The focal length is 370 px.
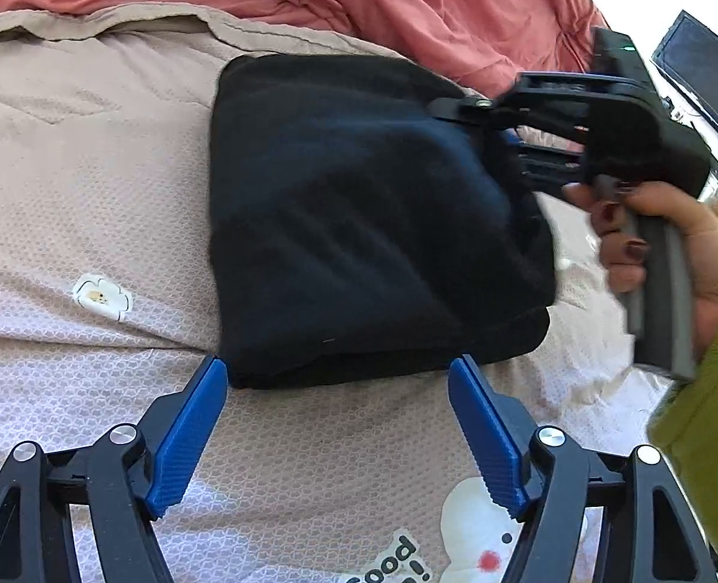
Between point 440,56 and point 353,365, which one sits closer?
point 353,365

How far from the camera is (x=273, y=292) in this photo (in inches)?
6.07

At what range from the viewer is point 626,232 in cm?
15.6

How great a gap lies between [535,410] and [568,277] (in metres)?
0.18

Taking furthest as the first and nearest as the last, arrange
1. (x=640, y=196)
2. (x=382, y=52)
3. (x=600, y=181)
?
(x=382, y=52)
(x=600, y=181)
(x=640, y=196)

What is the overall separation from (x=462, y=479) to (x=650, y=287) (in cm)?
14.5

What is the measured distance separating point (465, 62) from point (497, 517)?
576mm

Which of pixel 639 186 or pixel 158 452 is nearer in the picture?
pixel 158 452

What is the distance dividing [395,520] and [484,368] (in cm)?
12.1

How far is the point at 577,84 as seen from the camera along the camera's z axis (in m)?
0.14

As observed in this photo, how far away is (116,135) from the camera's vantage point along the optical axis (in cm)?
21.0

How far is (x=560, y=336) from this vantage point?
0.30 meters

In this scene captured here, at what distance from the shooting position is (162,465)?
0.07 metres

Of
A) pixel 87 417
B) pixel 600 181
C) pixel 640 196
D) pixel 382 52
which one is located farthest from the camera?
pixel 382 52

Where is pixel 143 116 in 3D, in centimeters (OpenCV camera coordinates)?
(-17.0, -13.8, 23.2)

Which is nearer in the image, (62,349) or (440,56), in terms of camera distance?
(62,349)

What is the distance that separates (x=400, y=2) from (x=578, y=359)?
508 mm

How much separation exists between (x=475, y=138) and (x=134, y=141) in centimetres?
23.5

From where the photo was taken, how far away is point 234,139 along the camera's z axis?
201 mm

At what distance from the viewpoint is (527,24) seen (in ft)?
1.79

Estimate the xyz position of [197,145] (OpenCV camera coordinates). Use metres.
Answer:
(-0.120, -0.109, 0.242)

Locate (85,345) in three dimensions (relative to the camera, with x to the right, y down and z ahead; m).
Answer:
(-0.125, 0.027, 0.135)

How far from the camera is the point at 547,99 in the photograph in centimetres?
15.9
